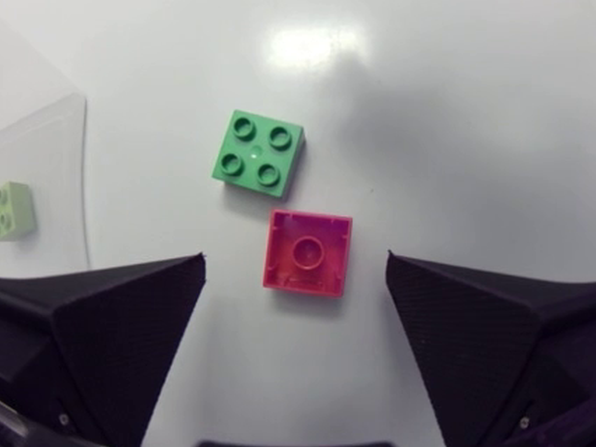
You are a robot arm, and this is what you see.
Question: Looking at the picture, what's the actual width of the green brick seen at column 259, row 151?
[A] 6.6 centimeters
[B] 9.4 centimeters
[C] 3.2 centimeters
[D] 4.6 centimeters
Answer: C

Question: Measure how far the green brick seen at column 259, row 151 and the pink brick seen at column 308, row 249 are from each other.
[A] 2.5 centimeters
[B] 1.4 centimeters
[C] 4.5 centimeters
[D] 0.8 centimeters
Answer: C

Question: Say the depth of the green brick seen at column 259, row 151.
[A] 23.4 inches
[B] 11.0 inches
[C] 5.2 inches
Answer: C

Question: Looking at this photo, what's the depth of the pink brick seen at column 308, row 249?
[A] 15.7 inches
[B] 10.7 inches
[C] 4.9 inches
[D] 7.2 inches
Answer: C

